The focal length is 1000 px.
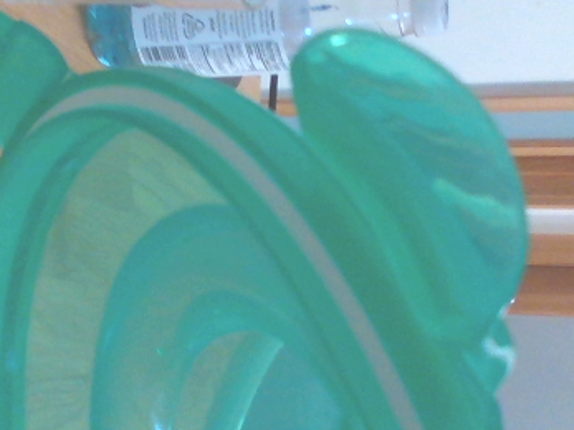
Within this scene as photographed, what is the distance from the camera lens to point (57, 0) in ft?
1.603

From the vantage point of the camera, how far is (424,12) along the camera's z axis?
54.3cm

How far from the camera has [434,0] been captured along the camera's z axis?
54.3cm

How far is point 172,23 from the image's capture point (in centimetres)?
55.5

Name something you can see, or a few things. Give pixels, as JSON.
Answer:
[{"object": "lid", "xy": [217, 344]}]

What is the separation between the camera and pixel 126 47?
0.584m
